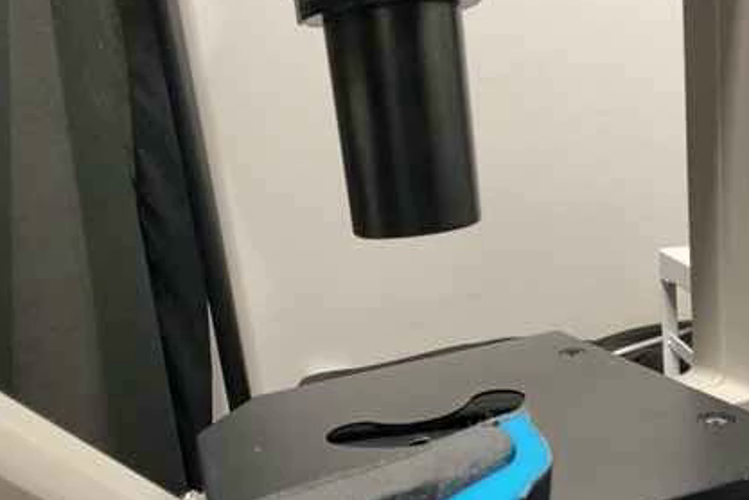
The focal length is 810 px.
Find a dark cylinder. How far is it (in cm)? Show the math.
Pixel: (394, 49)
Endpoints: (389, 1), (421, 234)
Apparent size = sqrt((421 - 389)**2 + (234 - 1)**2) = 235 px
Physical size ~ 6.9 cm
Depth = focal length * physical size / apparent size = 810 * 6.9 / 235 = 23.8 cm
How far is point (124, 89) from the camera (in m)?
0.921
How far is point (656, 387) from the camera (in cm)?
31.1
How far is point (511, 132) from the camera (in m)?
0.918
